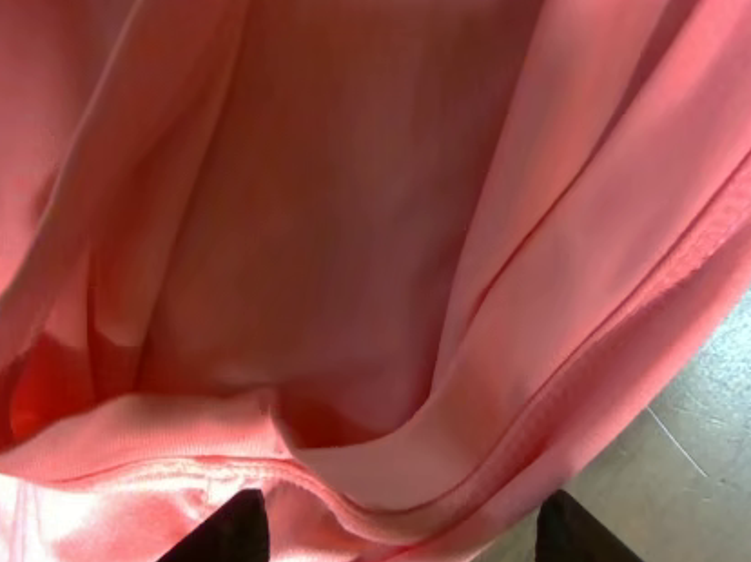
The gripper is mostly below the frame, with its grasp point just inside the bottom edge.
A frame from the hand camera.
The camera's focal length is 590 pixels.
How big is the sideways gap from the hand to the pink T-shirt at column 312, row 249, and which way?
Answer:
Left by 0.6 inches.
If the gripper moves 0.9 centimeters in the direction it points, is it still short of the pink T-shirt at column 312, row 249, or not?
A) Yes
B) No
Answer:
A
